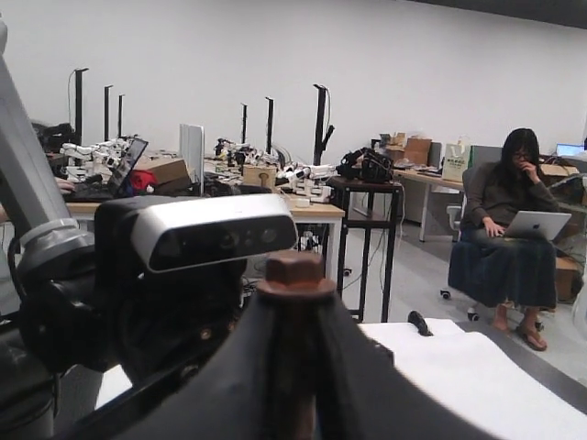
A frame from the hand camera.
From the viewpoint of this photo, pixel <47, 376> is 0.37 m away.
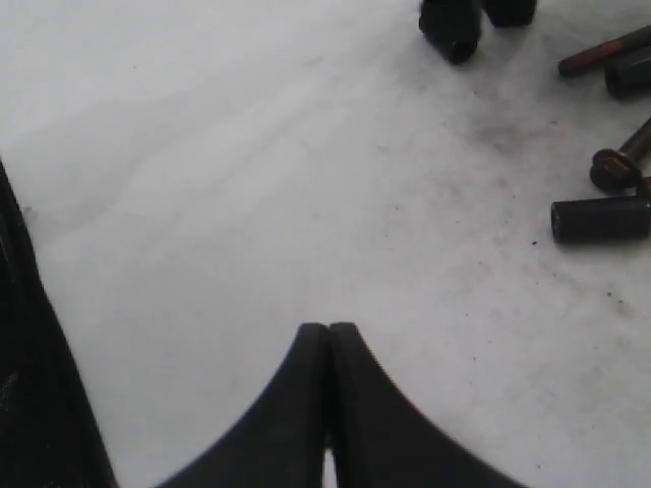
From the viewpoint of this photo, pixel <625, 303> is 0.20 m away.
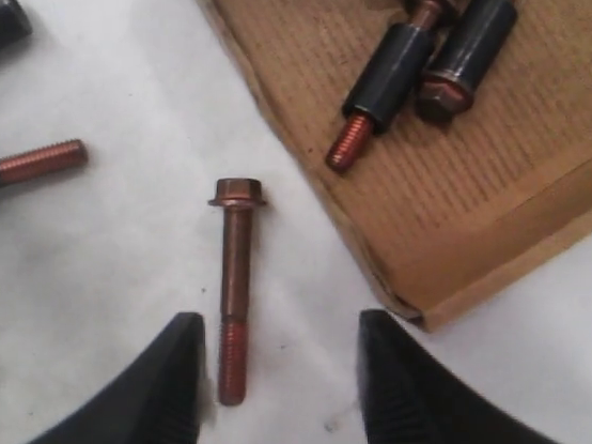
From the viewpoint of this photo, pixel <106, 261> is 0.18 m away.
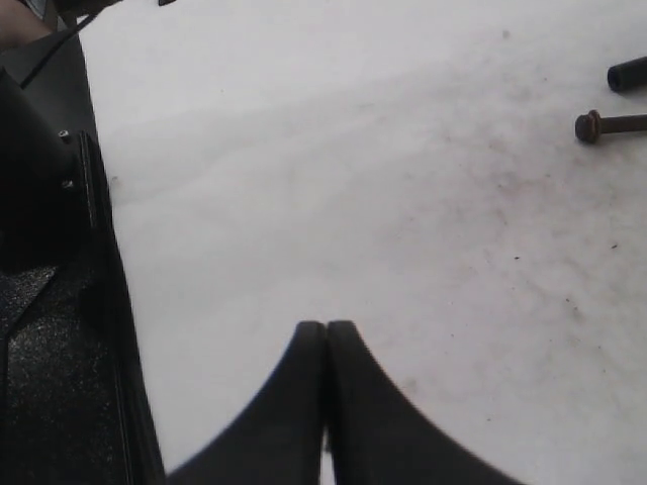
From the viewpoint of this photo, pixel <428, 421> is 0.08 m away.
